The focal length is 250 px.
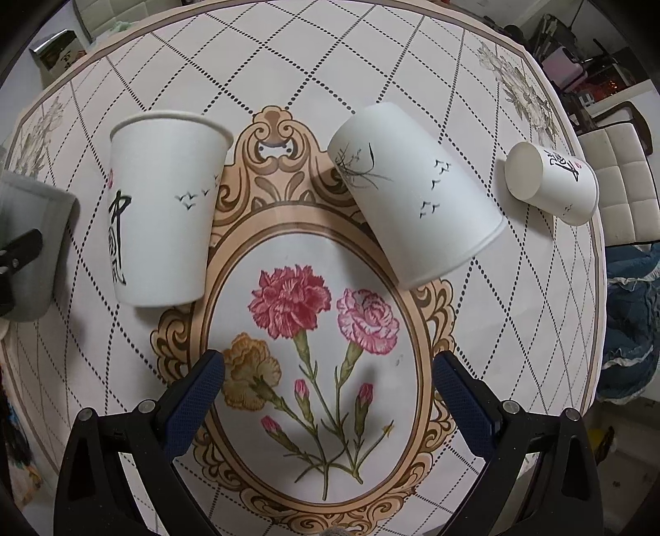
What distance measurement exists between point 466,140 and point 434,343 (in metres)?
0.17

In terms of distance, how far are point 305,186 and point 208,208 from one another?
2.56 inches

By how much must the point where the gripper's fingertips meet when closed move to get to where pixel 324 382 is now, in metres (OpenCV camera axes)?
(-0.003, 0.030, 0.026)

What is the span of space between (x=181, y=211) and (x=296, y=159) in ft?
0.28

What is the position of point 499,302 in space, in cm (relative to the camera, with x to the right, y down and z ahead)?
(14.2, 1.9, 17.6)

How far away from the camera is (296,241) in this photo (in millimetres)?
152

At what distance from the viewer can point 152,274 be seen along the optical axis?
0.303 feet

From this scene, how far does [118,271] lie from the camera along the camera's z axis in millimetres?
88

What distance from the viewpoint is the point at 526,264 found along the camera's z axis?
0.596 feet

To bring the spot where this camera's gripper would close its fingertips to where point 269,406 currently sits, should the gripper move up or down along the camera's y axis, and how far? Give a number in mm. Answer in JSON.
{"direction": "down", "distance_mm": 48}

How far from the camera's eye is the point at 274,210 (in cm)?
14.9

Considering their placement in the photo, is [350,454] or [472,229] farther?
[350,454]

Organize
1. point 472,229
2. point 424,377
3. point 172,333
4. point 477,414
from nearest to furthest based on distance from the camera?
1. point 477,414
2. point 472,229
3. point 172,333
4. point 424,377

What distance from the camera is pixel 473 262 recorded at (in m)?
0.17

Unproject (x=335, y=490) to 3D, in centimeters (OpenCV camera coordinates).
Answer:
(0.6, 17.6, 15.8)

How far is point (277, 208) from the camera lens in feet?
0.49

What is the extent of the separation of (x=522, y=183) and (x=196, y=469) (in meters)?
0.36

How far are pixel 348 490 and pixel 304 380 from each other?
0.12 meters

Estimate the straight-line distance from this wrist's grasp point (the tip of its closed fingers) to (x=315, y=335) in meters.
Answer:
0.03

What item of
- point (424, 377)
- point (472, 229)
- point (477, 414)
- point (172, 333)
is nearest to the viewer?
point (477, 414)

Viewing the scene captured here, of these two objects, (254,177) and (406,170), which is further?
(254,177)

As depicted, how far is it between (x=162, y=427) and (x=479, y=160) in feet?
0.86

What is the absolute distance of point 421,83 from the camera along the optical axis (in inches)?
6.48

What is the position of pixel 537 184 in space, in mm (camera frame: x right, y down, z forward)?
(165, -75, 139)

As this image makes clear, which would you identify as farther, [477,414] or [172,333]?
[172,333]

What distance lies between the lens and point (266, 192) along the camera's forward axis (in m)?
0.15

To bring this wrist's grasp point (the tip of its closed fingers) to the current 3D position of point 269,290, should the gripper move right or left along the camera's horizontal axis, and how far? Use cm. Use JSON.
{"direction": "left", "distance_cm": 3.7}
